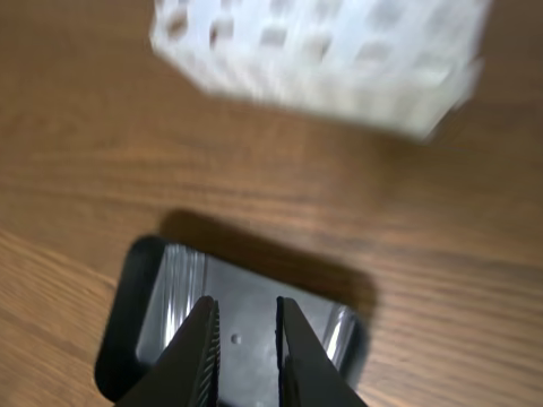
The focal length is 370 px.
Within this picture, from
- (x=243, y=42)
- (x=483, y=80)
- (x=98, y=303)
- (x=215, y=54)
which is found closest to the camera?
(x=243, y=42)

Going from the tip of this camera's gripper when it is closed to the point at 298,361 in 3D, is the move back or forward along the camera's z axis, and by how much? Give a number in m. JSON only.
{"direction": "back", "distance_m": 0.030}

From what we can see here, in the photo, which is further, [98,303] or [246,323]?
[98,303]

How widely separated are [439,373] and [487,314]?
52 millimetres

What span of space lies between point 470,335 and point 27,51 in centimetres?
47.1

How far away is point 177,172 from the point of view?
0.32m

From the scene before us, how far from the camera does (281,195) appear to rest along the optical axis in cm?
29.8

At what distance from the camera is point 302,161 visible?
0.30 meters

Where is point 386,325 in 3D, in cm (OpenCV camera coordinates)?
(8.3, 8.9, 27.4)

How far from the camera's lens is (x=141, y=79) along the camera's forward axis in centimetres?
33.3

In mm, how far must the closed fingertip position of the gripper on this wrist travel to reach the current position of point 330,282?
194

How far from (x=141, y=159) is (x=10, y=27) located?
0.22 meters

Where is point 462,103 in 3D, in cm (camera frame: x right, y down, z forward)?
(13.6, -7.2, 27.4)

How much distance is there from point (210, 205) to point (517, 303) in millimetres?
232

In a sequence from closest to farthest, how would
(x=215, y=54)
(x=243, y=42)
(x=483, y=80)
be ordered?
(x=243, y=42), (x=215, y=54), (x=483, y=80)

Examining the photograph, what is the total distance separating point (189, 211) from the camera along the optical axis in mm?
313

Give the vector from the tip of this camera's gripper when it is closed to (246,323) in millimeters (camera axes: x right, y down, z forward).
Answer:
(-15, 65, 196)

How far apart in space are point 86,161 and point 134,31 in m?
0.13

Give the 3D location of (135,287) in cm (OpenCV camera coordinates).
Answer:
(-11.0, 6.8, 29.2)

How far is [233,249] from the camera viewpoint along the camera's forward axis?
30.2cm

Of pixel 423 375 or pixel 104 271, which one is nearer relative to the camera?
pixel 423 375

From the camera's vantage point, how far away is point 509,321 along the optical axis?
0.26m

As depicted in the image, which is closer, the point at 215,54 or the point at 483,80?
the point at 215,54

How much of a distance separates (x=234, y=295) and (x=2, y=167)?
27.8cm

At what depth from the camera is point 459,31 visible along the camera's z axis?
0.20 meters

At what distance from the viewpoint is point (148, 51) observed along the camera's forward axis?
33.4 centimetres

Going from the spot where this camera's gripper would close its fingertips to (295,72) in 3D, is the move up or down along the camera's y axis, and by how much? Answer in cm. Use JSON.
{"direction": "up", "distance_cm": 11.7}
